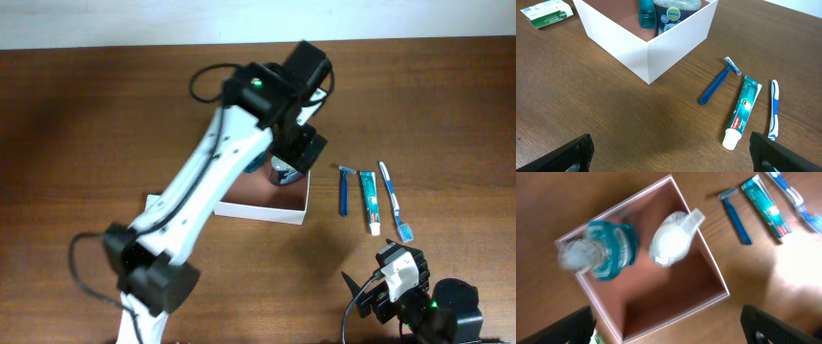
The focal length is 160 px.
Where does the small green-and-white packet at (547, 12) sit relative to the end effector, in its frame, along all three axes? (Unit: centimetres)
Answer: left 27.2 cm, up 7.8 cm, forward 30.8 cm
